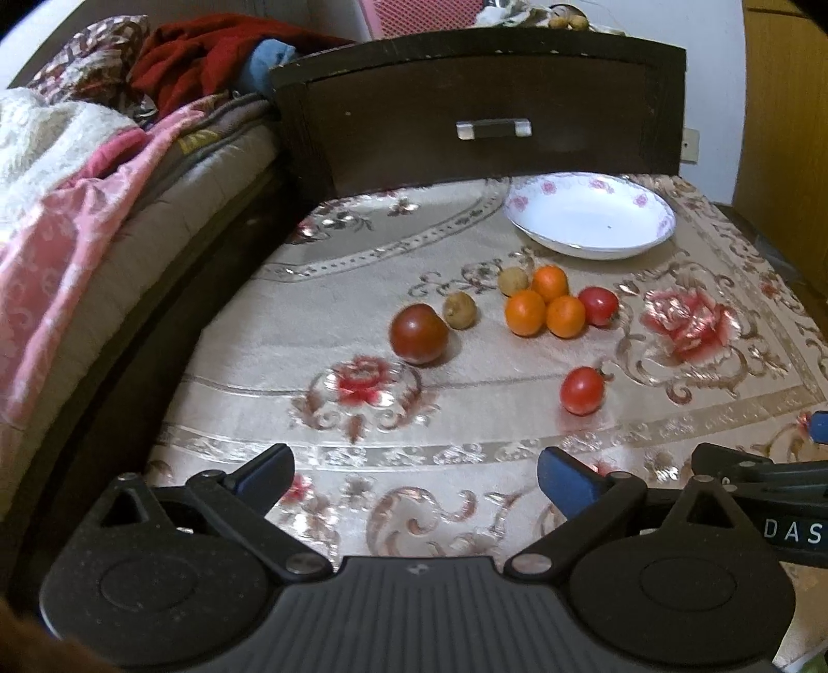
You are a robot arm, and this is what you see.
how wide would u say the dark red tomato is
[A] 7.8 cm [B] 3.9 cm [C] 5.5 cm
[B] 3.9 cm

Tell me the distance from the camera to the empty white floral bowl.
[A] 227.3 cm [B] 37.1 cm [C] 124.2 cm [D] 67.9 cm
[B] 37.1 cm

